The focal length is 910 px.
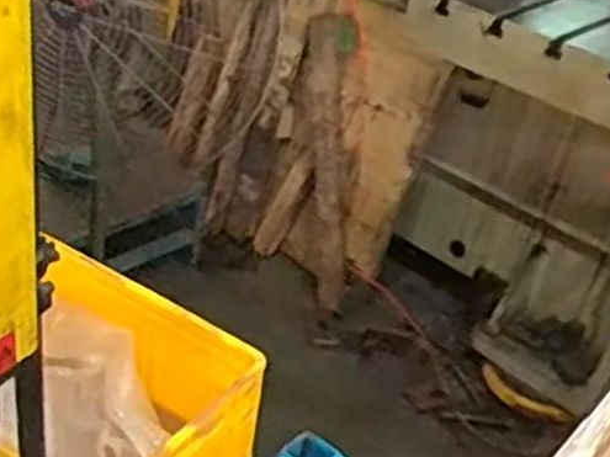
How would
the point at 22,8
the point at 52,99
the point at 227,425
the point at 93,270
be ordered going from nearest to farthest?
1. the point at 22,8
2. the point at 227,425
3. the point at 93,270
4. the point at 52,99

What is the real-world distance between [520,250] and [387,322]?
434 millimetres

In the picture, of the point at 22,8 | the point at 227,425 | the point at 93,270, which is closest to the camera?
the point at 22,8

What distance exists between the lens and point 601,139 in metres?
2.517

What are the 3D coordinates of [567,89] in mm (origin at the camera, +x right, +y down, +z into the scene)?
(596, -319, 2346)

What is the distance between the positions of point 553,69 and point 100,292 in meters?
1.489

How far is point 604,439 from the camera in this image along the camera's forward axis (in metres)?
1.652

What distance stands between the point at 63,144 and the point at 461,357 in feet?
4.522

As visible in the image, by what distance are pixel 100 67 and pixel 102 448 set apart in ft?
3.510

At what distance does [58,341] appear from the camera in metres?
1.231

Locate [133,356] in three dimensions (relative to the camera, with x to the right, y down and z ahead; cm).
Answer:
(-23.5, 17.6, 123.6)

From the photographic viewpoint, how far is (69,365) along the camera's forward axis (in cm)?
121.8

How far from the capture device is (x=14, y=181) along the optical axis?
1.827 feet

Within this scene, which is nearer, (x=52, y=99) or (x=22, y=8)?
(x=22, y=8)

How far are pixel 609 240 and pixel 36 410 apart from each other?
2.038m

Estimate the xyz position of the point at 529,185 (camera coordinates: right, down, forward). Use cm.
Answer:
(59.6, -11.1, 270.0)

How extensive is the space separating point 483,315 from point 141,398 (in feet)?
6.186

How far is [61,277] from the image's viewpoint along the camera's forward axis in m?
1.244

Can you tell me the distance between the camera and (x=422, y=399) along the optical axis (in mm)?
2772

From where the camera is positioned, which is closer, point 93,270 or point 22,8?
point 22,8

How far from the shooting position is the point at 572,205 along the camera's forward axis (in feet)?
8.616

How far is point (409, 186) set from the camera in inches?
115.94
